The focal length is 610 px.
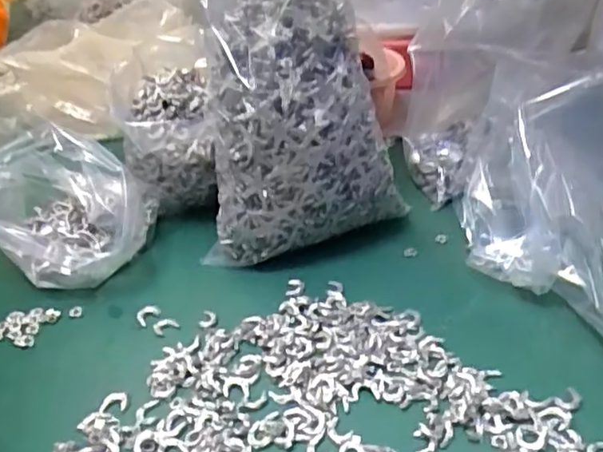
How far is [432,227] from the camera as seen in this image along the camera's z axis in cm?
57.4

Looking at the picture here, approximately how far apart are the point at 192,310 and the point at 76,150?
0.180 metres

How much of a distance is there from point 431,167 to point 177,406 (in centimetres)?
33.7

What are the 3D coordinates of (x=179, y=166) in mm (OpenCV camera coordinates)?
(-114, -55, 565)

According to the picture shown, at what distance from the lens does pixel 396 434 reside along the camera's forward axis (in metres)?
0.381

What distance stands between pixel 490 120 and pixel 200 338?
1.003 feet

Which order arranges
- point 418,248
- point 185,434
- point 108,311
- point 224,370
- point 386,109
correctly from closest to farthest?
point 185,434 → point 224,370 → point 108,311 → point 418,248 → point 386,109

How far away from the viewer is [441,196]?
59.8cm

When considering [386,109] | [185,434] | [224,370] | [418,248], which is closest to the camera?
[185,434]

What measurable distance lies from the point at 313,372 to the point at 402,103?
47.7 cm

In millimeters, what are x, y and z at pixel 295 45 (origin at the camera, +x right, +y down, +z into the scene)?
(-4, -140, 472)

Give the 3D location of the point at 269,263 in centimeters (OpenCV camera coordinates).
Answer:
(-2.8, 3.3, 53.2)

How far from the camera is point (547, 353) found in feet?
1.416

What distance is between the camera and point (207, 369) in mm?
433

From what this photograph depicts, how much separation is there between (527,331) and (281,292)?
0.626 ft

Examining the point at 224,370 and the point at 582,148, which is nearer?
the point at 224,370

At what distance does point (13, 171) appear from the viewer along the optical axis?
54.6 centimetres

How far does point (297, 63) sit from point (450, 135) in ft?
0.754

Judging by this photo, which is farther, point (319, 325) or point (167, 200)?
point (167, 200)

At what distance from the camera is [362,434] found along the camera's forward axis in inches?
15.15

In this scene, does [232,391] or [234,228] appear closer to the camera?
[232,391]

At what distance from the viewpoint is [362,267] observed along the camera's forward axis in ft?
1.753

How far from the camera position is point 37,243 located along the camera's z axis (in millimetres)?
500
